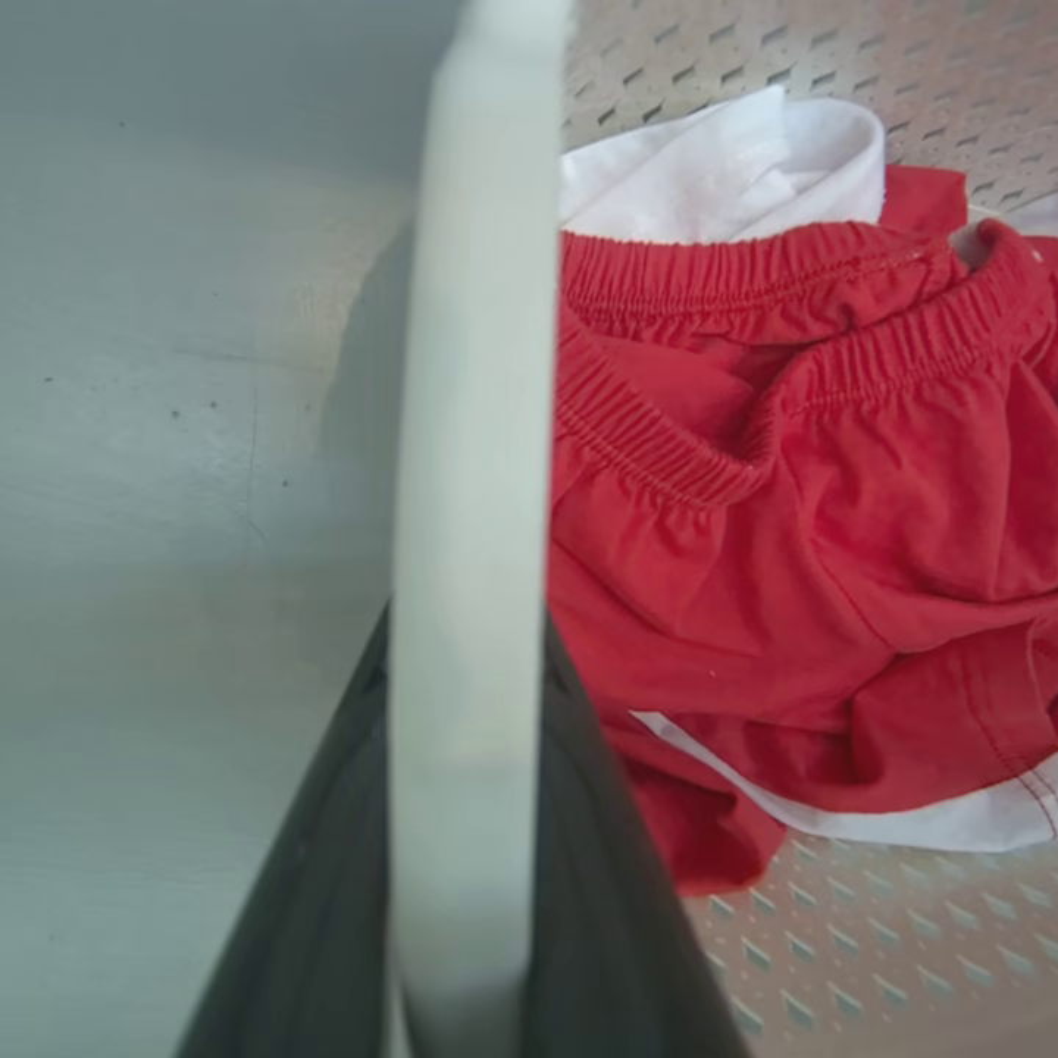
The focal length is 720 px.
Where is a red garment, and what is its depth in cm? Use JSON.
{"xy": [866, 420], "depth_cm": 17.0}
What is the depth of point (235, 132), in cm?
18.7
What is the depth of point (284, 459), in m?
0.20
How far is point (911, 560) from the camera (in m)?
0.18
